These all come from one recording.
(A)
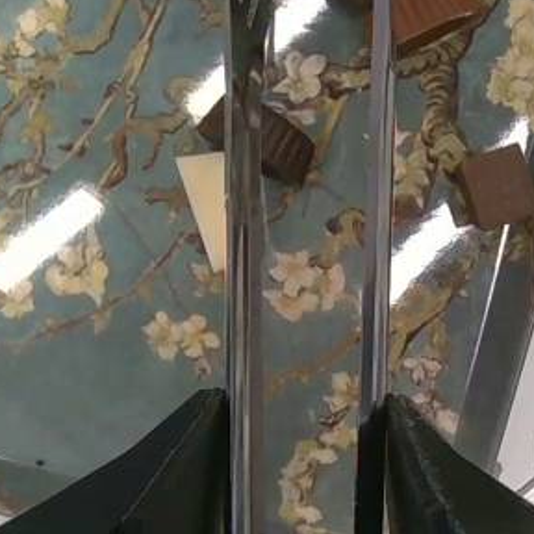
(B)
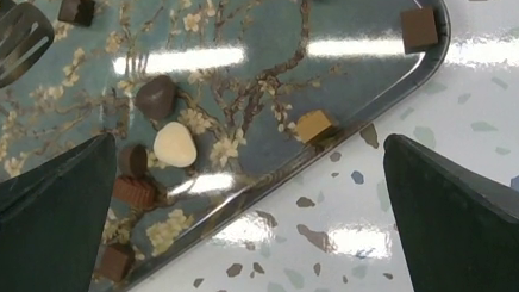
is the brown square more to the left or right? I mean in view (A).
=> Right.
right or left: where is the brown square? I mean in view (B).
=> Right.
